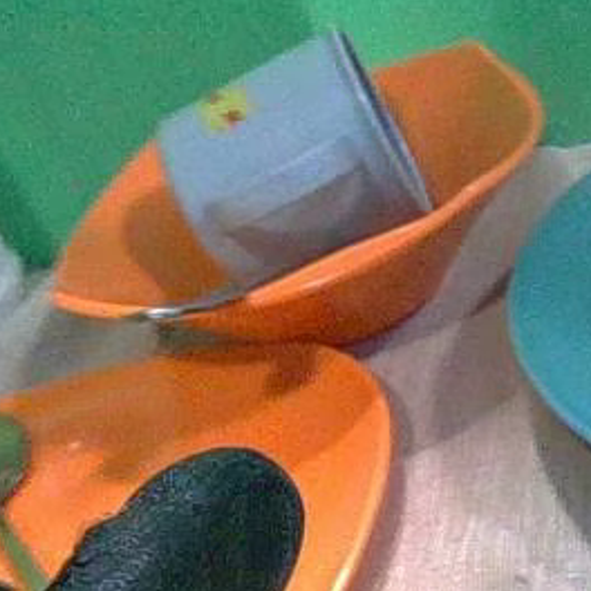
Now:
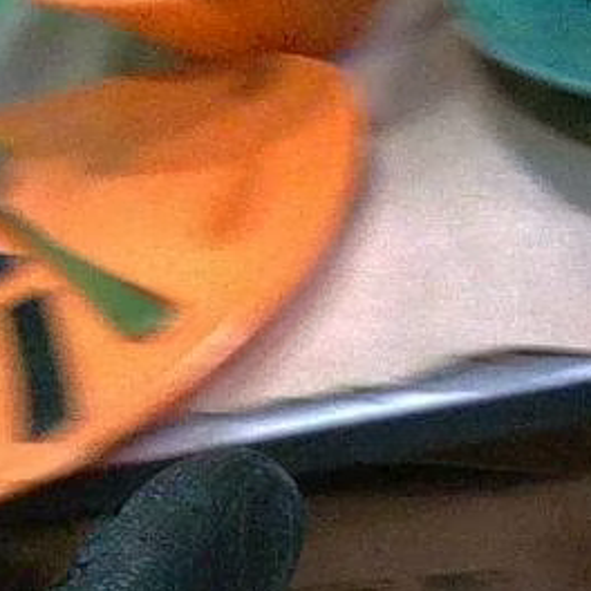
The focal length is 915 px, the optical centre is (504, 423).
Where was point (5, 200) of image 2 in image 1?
[10, 507]
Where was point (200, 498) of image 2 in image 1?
on the gripper
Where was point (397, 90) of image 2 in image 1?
[441, 393]
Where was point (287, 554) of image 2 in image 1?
on the gripper
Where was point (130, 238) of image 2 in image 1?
hidden
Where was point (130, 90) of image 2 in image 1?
[164, 372]
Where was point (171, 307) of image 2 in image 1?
out of view
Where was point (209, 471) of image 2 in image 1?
on the gripper
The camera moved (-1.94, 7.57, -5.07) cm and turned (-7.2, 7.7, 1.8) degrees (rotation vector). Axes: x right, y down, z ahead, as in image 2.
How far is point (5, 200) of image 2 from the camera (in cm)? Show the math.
In image 1: (10, 507)
Lens distortion: small
With the camera's turn undone = (10, 507) rotated by (7.2, -7.7, -1.8) degrees = (-158, 413)
Shift in y = 413 - 200 = 213 px
Pixels from centre = 413 - 423 = -10 px
Depth = (focal length * move down - pixels from centre * move ahead) / shift = (915 * 7.57 - (-10) * (-5.07)) / 213 = (6926.55 - 50.7) / 213 = 6875.85 / 213 = 32.3 cm
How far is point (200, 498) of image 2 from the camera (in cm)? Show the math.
In image 1: it moves with the camera, so can't triangulate
Estimated depth: about 8.2 cm
